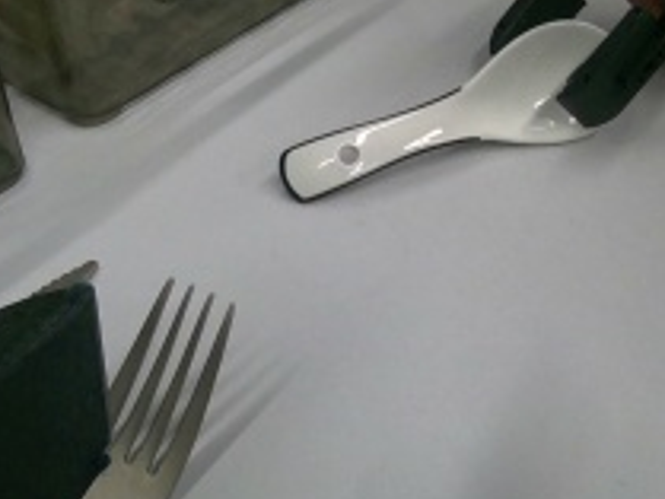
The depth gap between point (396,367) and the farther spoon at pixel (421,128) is 5.8 cm.
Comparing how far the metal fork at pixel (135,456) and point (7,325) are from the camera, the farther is the metal fork at pixel (135,456).
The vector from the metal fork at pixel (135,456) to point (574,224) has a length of 14.8 cm.
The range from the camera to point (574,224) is 21.9 cm.
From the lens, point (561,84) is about 24.7 cm away.
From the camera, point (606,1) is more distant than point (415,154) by 9.7 cm.
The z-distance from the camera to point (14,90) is 24.4 cm.
